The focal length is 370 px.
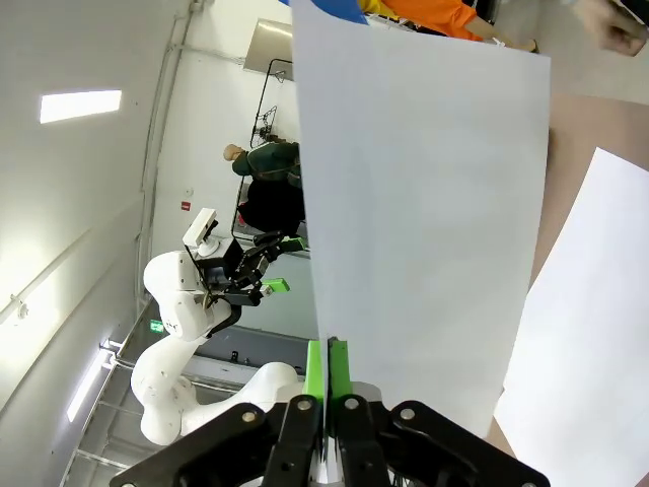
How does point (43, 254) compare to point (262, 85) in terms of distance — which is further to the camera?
point (262, 85)

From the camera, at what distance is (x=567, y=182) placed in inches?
13.81

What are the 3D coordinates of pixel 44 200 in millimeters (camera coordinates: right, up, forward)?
(-1910, 351, 1936)

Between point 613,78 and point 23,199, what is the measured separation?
313.8 cm

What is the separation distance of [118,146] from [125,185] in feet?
1.599

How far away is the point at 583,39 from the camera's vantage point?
1.186m

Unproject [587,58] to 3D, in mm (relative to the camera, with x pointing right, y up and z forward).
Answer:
(1175, 873, 1174)

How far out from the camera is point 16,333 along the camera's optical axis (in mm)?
1670

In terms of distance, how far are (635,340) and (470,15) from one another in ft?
5.741

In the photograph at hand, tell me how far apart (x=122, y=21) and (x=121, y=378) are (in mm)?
3410

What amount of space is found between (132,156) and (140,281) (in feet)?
5.477

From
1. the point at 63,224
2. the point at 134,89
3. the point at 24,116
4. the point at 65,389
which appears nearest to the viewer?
the point at 24,116

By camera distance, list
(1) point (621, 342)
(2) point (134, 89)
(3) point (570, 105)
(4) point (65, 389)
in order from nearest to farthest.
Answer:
(1) point (621, 342) → (3) point (570, 105) → (4) point (65, 389) → (2) point (134, 89)

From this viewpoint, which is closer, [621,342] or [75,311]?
[621,342]

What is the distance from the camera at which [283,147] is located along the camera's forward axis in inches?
127.99

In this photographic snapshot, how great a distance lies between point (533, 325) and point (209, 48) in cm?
419.1

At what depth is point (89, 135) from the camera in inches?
93.56

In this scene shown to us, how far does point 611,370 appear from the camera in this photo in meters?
0.245

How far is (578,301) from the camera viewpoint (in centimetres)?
30.9

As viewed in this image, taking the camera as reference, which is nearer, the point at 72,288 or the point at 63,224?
the point at 63,224

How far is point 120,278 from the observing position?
3.607 m

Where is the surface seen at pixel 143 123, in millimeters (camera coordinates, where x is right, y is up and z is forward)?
(-1937, 1365, 3379)

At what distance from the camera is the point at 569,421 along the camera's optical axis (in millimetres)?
275
